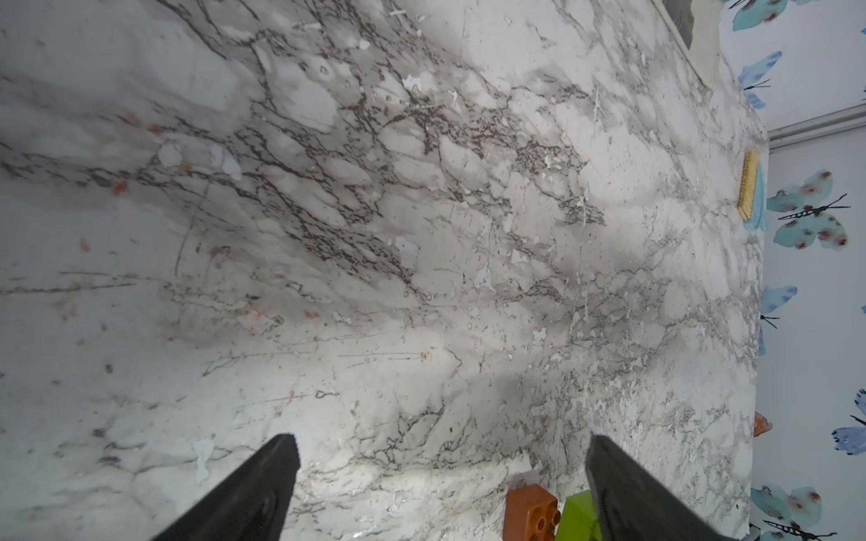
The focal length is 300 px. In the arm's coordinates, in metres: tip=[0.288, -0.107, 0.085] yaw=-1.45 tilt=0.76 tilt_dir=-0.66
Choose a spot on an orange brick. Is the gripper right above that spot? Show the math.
Orange brick: at (532, 512)
Where the gripper would land: (358, 387)
Error right in the picture ≈ 0.113 m
Error up in the picture ≈ -0.090 m
Picture right, in the arm's axes = (cos(yaw), sin(yaw)) = (cos(-1.45), sin(-1.45)) = (0.121, -0.993)
Picture up, in the arm's axes = (-sin(yaw), cos(yaw)) = (0.993, 0.121)
Move = error right × picture right + error up × picture up = 0.113 × (0.121, -0.993) + (-0.090) × (0.993, 0.121) = (-0.076, -0.123) m
Goal = tip + move = (0.288, -0.107) + (-0.076, -0.123) = (0.212, -0.230) m
Distance to move = √((-0.076)² + (-0.123)²) = 0.145 m
Lined up (within 0.02 m)? 0.145 ≥ 0.02, so no
